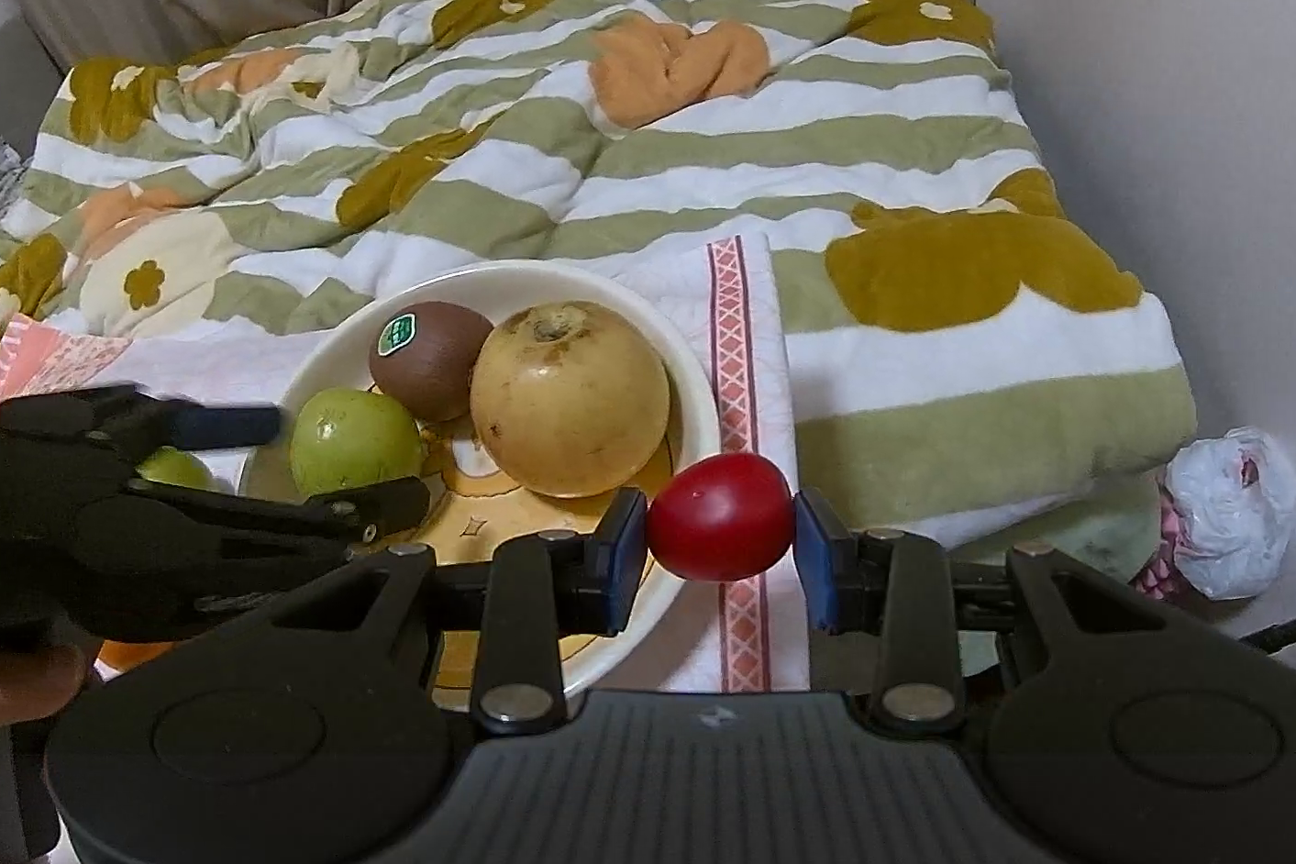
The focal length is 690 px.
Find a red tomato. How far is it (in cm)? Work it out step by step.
Position in the image: (723, 516)
Endpoints: (714, 455), (726, 581)
Size in pixels = sqrt((726 - 714)^2 + (581 - 455)^2) = 127 px
Physical size ≈ 2.7 cm
Depth = focal length * physical size / size in pixels = 690 * 2.7 / 127 = 14.7 cm
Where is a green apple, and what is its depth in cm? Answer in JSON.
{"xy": [350, 437], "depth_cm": 23.0}
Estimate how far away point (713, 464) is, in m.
0.145
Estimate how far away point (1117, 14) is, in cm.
65.7
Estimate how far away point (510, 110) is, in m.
0.702
